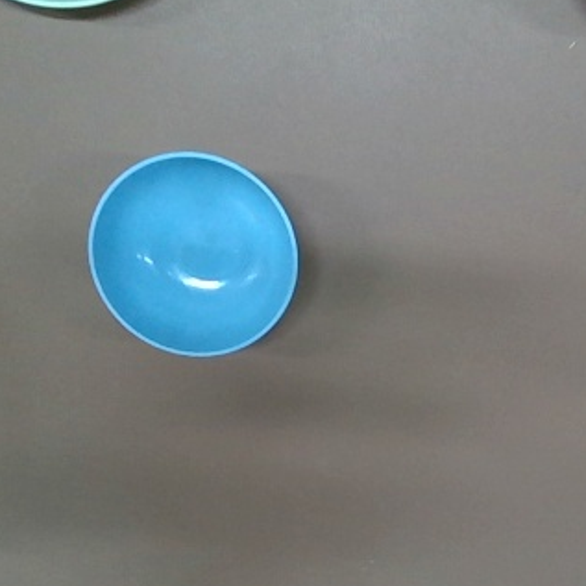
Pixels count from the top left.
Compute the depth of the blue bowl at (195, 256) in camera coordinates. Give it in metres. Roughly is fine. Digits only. 0.50
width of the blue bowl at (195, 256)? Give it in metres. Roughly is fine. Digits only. 0.13
